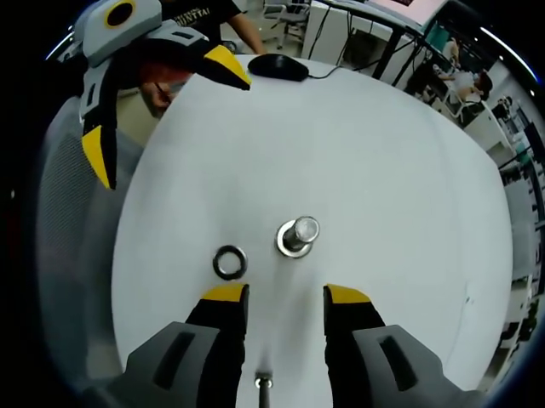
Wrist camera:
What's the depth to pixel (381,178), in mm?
213 millimeters
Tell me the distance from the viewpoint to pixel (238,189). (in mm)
194 millimeters
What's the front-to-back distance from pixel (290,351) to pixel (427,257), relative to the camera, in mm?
39 millimeters
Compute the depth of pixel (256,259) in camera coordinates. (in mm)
173 millimeters
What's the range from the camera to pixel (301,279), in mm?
170 millimeters
